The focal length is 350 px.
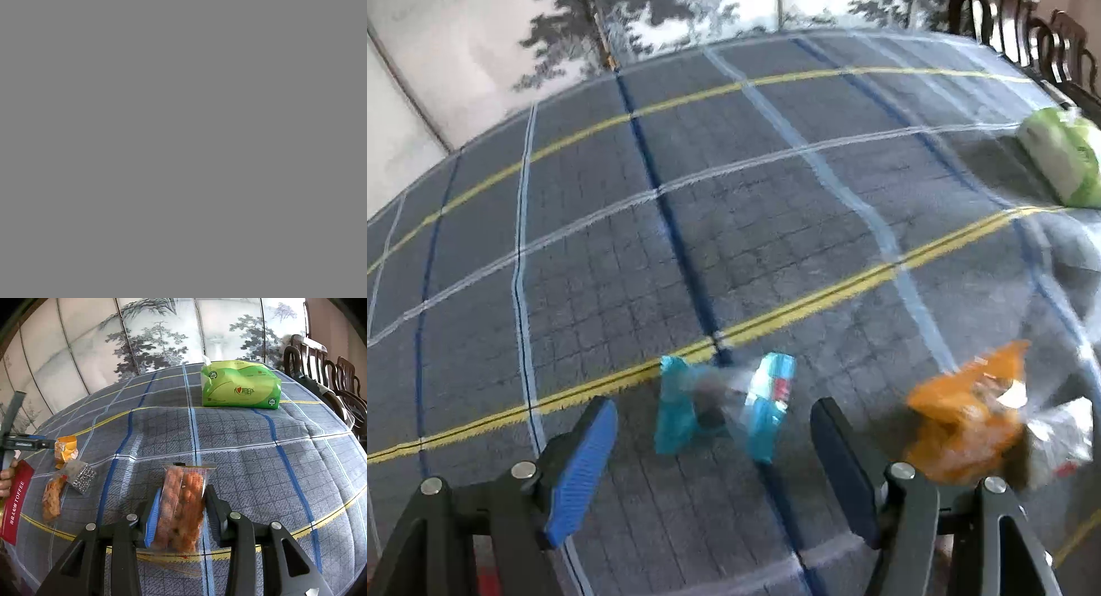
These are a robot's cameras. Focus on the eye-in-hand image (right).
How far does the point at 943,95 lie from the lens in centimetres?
26.3

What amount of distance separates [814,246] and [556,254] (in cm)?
15.4

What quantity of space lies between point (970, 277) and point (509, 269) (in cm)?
28.8

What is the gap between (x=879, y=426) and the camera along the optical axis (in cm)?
13.7

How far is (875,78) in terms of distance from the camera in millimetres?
274

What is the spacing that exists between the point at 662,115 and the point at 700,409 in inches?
9.33

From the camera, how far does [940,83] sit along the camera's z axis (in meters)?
0.276

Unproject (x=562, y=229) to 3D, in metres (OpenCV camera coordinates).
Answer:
(-0.111, -0.046, 0.201)

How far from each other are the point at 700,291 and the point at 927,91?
0.314 metres

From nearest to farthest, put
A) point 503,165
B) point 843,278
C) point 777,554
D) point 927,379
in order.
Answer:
point 777,554
point 927,379
point 843,278
point 503,165

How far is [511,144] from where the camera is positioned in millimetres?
265

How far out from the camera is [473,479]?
0.426 feet

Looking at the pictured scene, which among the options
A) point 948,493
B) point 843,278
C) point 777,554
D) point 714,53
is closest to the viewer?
point 948,493

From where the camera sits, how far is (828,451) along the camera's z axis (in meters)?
0.089

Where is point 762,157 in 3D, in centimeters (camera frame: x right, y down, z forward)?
(2.0, -9.6, 21.8)

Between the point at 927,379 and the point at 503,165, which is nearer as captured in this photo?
the point at 927,379

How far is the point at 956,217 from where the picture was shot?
187mm

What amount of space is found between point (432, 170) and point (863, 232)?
0.467 metres

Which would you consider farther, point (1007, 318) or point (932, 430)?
point (1007, 318)

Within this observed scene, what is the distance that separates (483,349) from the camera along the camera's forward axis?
0.544ft

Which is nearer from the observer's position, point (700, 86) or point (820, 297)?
point (820, 297)

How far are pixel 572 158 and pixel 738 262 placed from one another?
172 millimetres

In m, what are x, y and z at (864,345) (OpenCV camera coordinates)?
(0.063, 0.022, 0.155)
